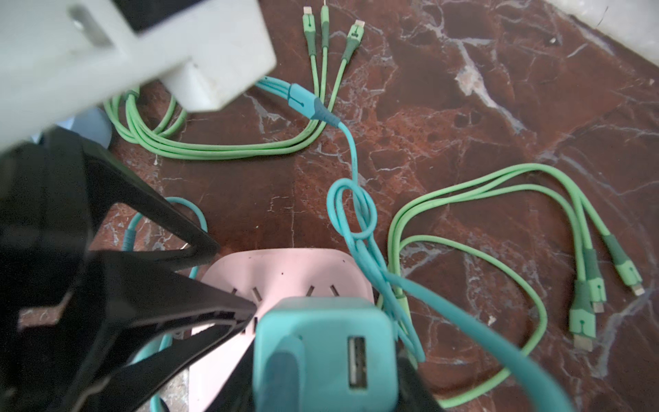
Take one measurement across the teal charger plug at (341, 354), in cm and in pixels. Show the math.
Real span ~ 3.9 cm
Edges: (254, 354), (395, 354)
Apparent span = 395 - 254 = 141 px
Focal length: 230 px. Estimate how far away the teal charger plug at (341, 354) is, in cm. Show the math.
Distance = focal length * real span / apparent span = 230 * 3.9 / 141 = 6.4 cm
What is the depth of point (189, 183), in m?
0.168
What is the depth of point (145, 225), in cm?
16.2
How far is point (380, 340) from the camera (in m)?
0.066
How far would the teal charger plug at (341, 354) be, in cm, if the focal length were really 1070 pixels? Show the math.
Distance = focal length * real span / apparent span = 1070 * 3.9 / 141 = 29.6 cm
